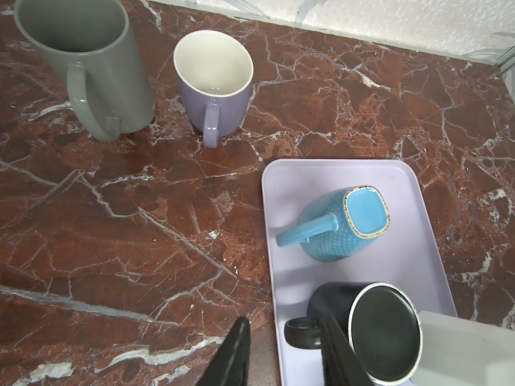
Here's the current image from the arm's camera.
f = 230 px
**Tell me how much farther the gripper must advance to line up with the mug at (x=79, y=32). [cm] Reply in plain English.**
Ignoring sideways offset, the mug at (x=79, y=32) is ahead of the fingertips along the gripper's pointing direction by 22.7 cm.

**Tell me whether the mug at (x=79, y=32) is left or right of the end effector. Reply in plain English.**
To grasp the mug at (x=79, y=32), the jaws have to slide left.

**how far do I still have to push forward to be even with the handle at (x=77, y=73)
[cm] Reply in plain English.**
Counting only the direction the gripper points, the handle at (x=77, y=73) is ahead of the jaw tips by 16.1 cm.

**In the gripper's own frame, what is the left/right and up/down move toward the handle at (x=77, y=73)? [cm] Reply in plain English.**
The in-plane displacement between the gripper axis and the handle at (x=77, y=73) amounts to 17.7 cm to the left and 9.2 cm up.

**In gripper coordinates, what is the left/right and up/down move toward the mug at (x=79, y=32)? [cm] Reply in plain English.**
The sideways and vertical offset from the gripper's axis to the mug at (x=79, y=32) is 21.2 cm to the left and 12.9 cm up.

